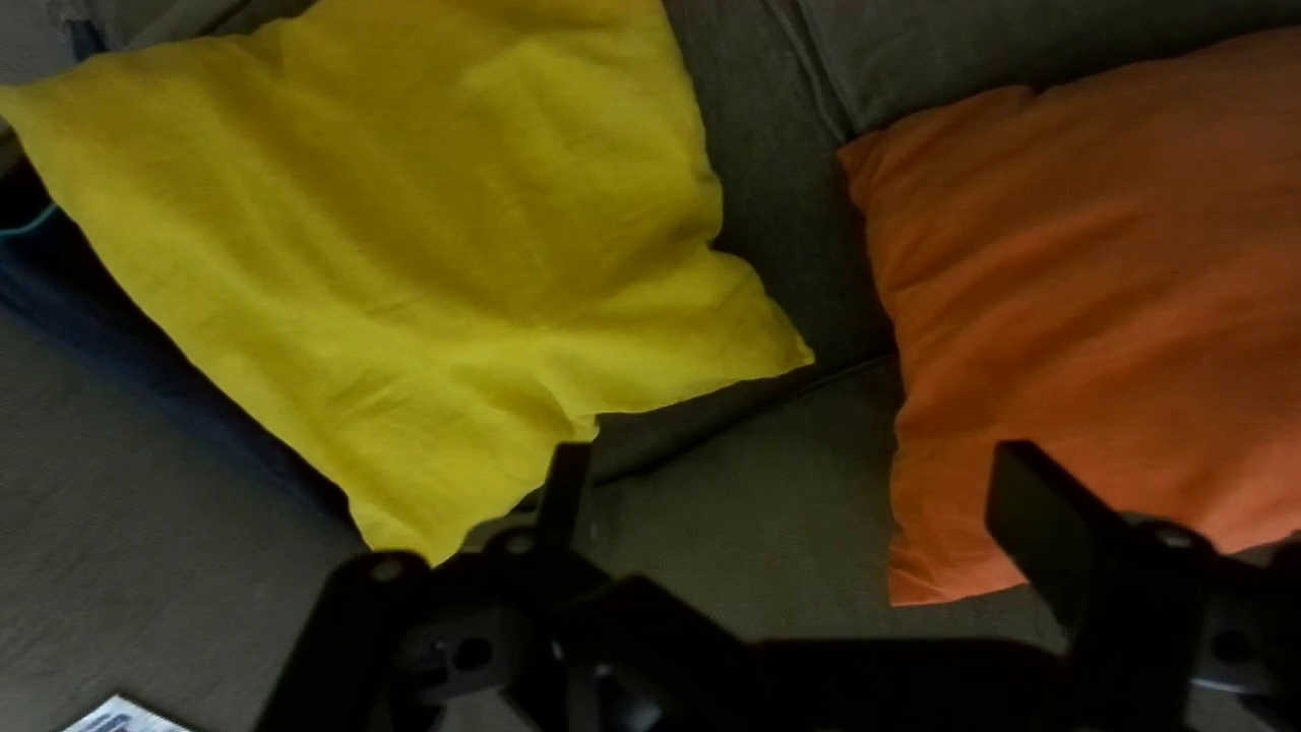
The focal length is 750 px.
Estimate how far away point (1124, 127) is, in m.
0.475
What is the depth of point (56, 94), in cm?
47.4
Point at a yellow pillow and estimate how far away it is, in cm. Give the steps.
Position in the image: (438, 243)
Endpoints: (175, 343), (700, 116)
Size in the image = √((700 - 175)² + (343 - 116)²) = 572 px
True size ≈ 38.1 cm
Depth = focal length · true size / size in the image = 750 · 38.1 / 572 = 50.0 cm
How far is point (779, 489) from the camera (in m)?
0.667
